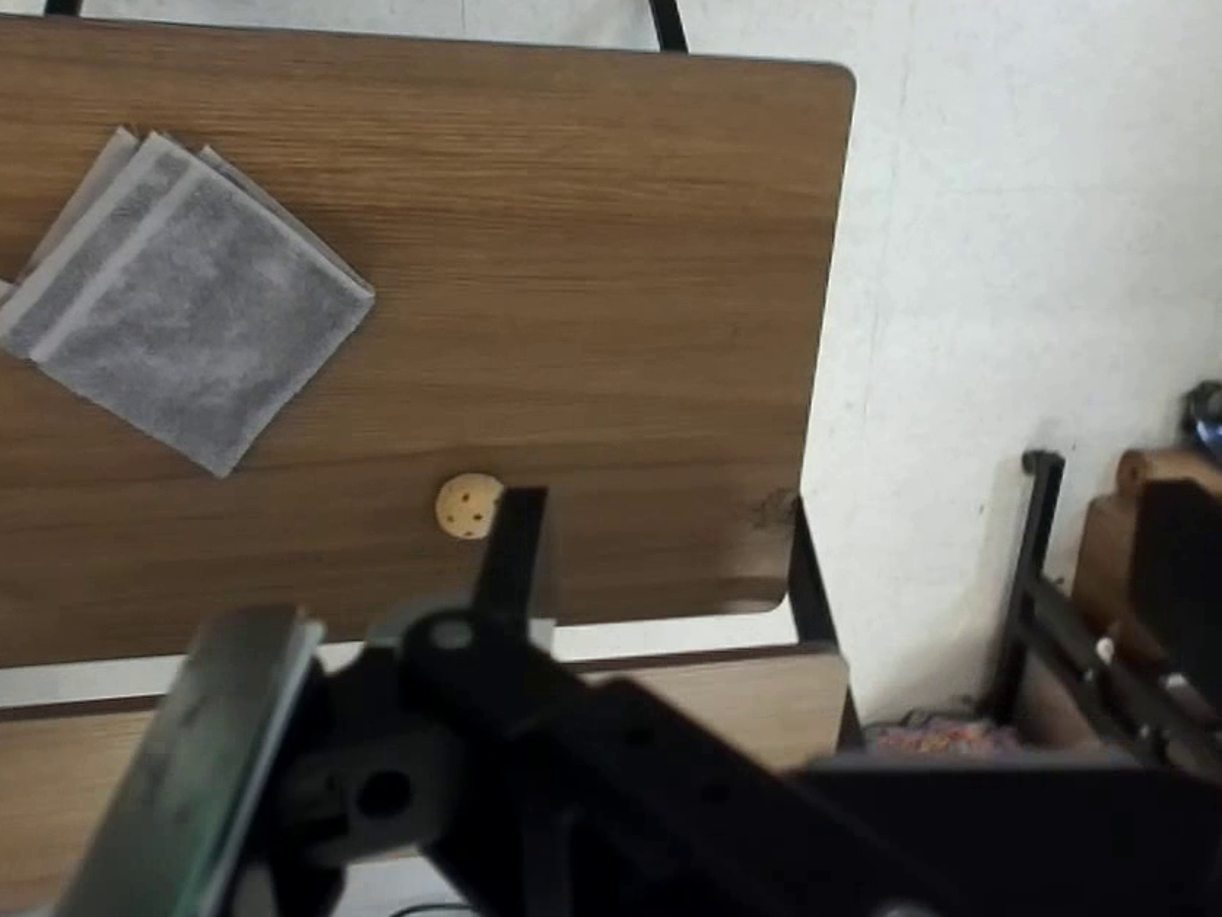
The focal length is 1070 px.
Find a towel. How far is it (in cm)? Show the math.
Location: (193, 307)
Endpoints: (84, 398), (265, 191)
Span in the image = √((265 - 84)² + (398 - 191)²) = 275 px
Physical span ≈ 17.9 cm
Depth = focal length × physical span / span in the image = 1070 × 17.9 / 275 = 69.6 cm
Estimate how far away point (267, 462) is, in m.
0.749
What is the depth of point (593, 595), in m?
0.851
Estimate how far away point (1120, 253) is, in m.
1.724
